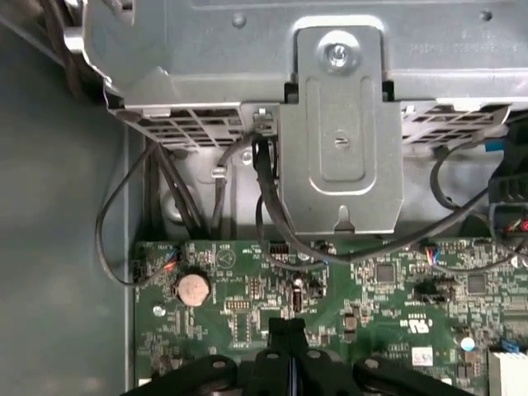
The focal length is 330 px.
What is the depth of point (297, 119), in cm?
13.1
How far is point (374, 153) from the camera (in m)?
0.130
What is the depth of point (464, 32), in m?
0.131
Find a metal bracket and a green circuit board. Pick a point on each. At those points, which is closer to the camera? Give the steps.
Metal bracket: pixel (341, 177), depth ≈ 13.0 cm
Green circuit board: pixel (373, 305), depth ≈ 20.9 cm
Comparison: 13.0 < 20.9
Closer: metal bracket
